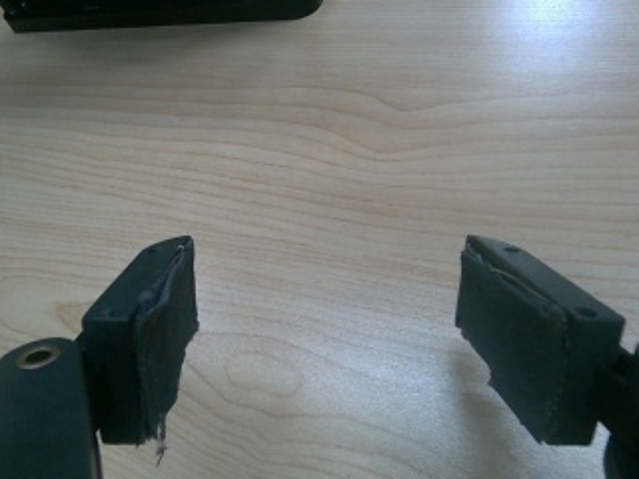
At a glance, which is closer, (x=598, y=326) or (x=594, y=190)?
(x=598, y=326)

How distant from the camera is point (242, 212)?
17.1 centimetres

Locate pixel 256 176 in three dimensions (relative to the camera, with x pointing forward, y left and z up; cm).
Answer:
(18.1, 2.7, 2.6)

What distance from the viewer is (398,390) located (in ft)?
0.400

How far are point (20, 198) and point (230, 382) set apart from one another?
15.6 cm

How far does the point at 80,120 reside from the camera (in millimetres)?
235

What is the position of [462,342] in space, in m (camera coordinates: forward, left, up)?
(0.126, -0.040, -0.029)

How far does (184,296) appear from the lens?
0.089m

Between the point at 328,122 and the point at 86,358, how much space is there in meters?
0.150

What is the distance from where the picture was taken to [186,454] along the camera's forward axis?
4.80 inches

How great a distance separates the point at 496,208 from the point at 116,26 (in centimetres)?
28.2

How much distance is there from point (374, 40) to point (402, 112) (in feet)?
0.187

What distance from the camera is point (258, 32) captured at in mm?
247

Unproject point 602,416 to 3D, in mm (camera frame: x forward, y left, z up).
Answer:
(70, -43, -27)

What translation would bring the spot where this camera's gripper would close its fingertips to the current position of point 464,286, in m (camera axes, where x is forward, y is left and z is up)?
(-0.013, -0.031, -0.004)

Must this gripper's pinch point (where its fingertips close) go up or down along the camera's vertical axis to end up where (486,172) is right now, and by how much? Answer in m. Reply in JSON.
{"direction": "up", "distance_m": 0.030}

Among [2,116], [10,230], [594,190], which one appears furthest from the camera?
[2,116]

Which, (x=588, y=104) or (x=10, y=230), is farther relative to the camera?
(x=10, y=230)

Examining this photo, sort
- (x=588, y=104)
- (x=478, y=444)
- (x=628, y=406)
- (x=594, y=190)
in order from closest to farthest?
(x=628, y=406) < (x=478, y=444) < (x=594, y=190) < (x=588, y=104)

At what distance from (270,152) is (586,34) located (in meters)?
0.142

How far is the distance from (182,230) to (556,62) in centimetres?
16.7

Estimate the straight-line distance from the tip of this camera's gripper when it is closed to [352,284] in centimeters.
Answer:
3.3

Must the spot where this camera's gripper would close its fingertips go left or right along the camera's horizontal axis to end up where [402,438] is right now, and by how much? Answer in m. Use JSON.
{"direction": "right", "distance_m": 0.020}

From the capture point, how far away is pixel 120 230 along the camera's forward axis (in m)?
0.179

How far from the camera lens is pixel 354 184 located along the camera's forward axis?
0.167 m

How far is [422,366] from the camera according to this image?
12.5cm

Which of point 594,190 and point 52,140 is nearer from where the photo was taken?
point 594,190
